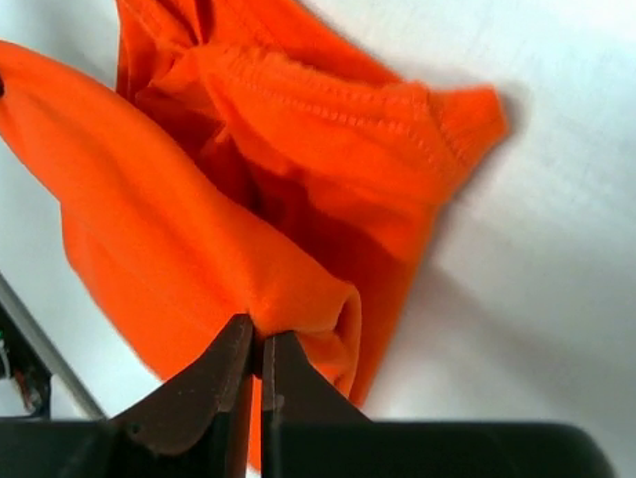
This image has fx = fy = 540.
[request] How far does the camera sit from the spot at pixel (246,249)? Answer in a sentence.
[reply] By my estimate, the spot at pixel (246,249) is 15.6 cm from the camera.
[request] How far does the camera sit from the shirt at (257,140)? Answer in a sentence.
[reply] By my estimate, the shirt at (257,140) is 22.5 cm from the camera.
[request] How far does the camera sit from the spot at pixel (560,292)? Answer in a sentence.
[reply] By my estimate, the spot at pixel (560,292) is 17.7 cm from the camera.
